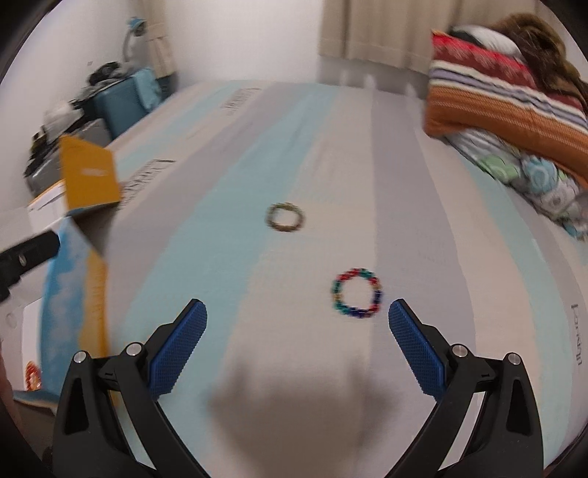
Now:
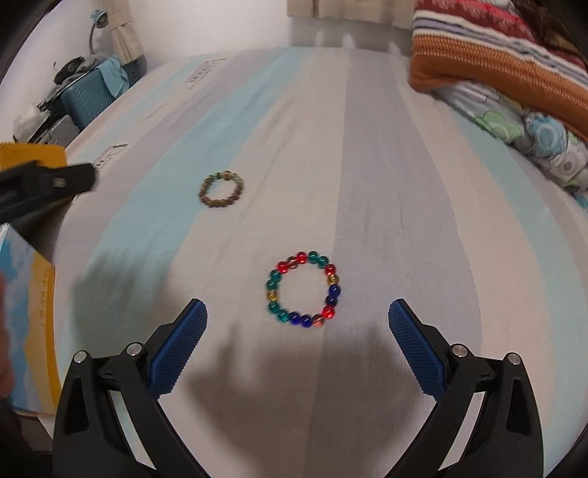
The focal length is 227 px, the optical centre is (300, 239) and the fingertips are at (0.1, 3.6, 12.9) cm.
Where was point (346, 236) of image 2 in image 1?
[382, 259]
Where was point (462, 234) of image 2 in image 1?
[461, 259]
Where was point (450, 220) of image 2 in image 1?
[453, 249]
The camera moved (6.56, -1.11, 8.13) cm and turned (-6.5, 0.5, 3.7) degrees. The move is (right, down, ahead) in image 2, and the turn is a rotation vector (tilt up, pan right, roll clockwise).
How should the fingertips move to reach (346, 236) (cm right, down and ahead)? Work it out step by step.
Match in image 1: (382, 259)
Lens distortion: too large to triangulate
Estimated depth ≈ 21.2 cm
Right of the camera = (x - centre x) · depth / focal length = (346 - 300) · 21.2 / 227 = 4.3 cm
Down from the camera = (y - centre y) · depth / focal length = (236 - 239) · 21.2 / 227 = -0.3 cm
From the fingertips = (right, down, depth) - fingertips = (4.3, -0.3, 21.2) - (0.1, 3.6, 12.9) = (4.2, -3.9, 8.3) cm
Between the fingers? no
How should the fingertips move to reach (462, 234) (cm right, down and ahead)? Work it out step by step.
Match in image 1: (461, 259)
Lens distortion: too large to triangulate
Estimated depth ≈ 21.0 cm
Right of the camera ≈ 18.4 cm
Down from the camera ≈ -0.6 cm
From the fingertips = (right, down, depth) - fingertips = (18.4, -0.6, 21.0) - (0.1, 3.6, 12.9) = (18.3, -4.2, 8.1) cm
Between the fingers? no
